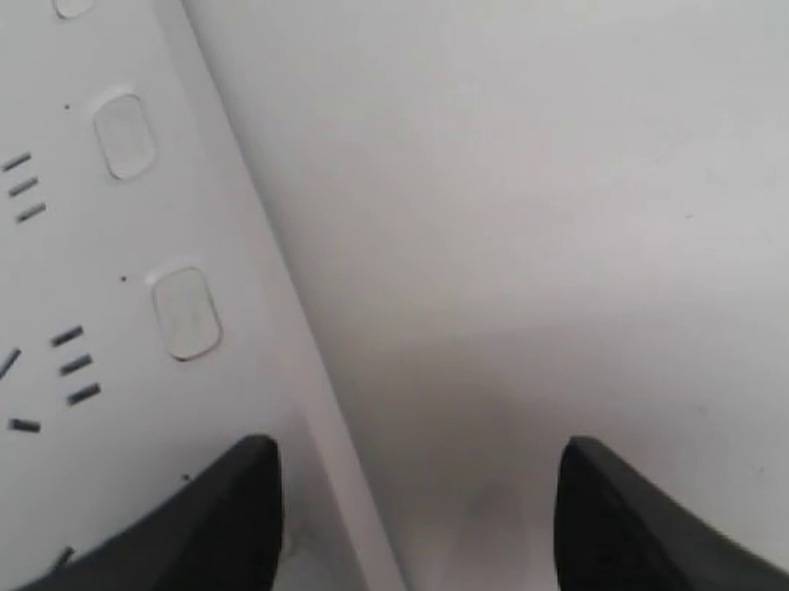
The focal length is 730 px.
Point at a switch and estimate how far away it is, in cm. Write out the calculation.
Location: (185, 313)
Opposite edges: (172, 273), (199, 355)
Apparent size = sqrt((199 - 172)**2 + (355 - 273)**2) = 86 px
True size ~ 1.8 cm
Depth = focal length * true size / apparent size = 730 * 1.8 / 86 = 15.3 cm
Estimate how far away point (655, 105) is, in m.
0.159
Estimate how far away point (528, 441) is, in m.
0.150
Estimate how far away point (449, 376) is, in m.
0.156
